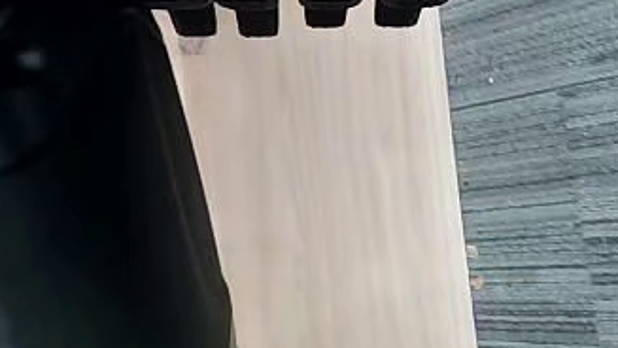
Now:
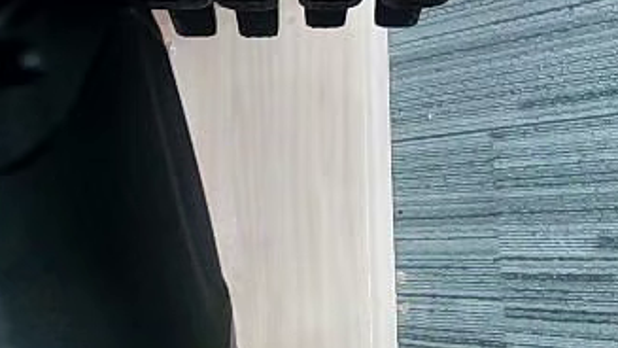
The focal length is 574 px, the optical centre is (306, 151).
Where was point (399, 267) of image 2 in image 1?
[469, 241]
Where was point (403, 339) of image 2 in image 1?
[480, 315]
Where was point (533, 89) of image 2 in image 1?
[605, 41]
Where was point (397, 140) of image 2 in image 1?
[457, 108]
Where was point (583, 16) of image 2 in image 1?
out of view
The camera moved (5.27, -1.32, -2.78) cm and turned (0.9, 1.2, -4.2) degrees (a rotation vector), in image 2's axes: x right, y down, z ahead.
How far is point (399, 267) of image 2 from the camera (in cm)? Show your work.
Match in image 1: (469, 241)
Lens distortion: small
Without the rotation = (469, 241) rotated by (-0.9, -1.2, 4.2) degrees = (449, 261)
Disparity in x = 449 - 399 = 50 px
Pixels from centre = 449 - 306 = 143 px
Depth = (focal length * move right - pixels from centre * move ahead) / disparity = (574 * 5.27 - 143 * (-2.78)) / 50 = (3024.98 - (-397.54)) / 50 = 3422.52 / 50 = 68.5 cm
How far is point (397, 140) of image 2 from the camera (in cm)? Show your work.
Match in image 1: (457, 108)
Lens distortion: small
Without the rotation = (457, 108) rotated by (-0.9, -1.2, 4.2) degrees = (446, 128)
Disparity in x = 446 - 397 = 49 px
Pixels from centre = 446 - 306 = 140 px
Depth = (focal length * move right - pixels from centre * move ahead) / disparity = (574 * 5.27 - 140 * (-2.78)) / 49 = (3024.98 - (-389.2)) / 49 = 3414.18 / 49 = 69.7 cm
